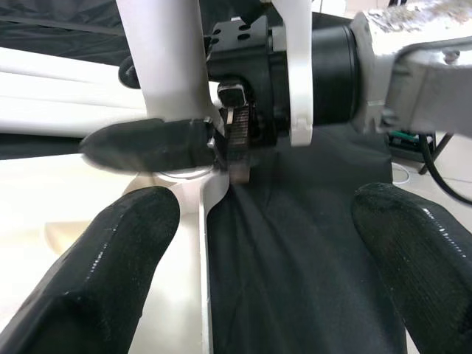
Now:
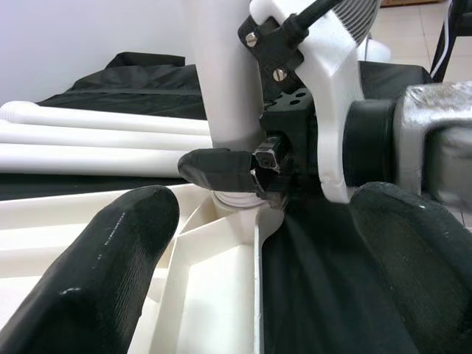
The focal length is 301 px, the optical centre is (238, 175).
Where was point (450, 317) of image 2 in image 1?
on the gripper
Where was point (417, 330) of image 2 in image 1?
on the gripper
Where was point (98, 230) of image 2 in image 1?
on the gripper
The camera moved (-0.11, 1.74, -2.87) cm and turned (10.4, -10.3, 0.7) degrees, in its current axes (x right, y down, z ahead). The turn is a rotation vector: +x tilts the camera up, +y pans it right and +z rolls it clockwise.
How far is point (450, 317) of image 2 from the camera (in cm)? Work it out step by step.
Same point in image 1: it moves with the camera, so can't triangulate
Depth by eye: about 6.0 cm
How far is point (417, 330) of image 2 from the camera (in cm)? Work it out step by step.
Same point in image 1: it moves with the camera, so can't triangulate
Depth by eye: about 7.0 cm
